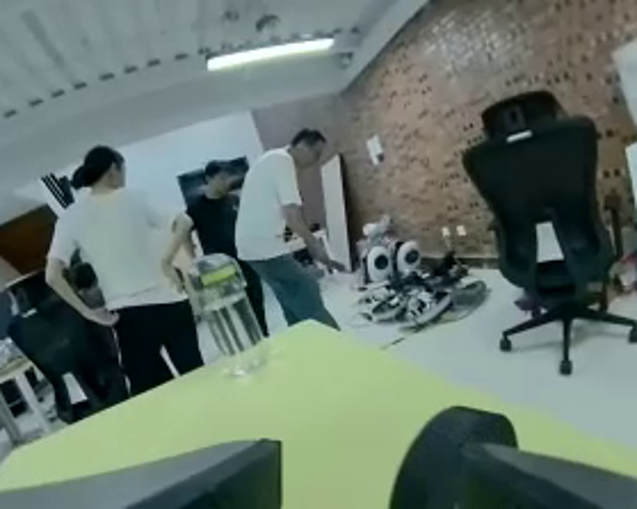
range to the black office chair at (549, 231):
1.25m
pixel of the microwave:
No microwave in view
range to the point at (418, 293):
2.51m
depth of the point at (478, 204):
3.02m
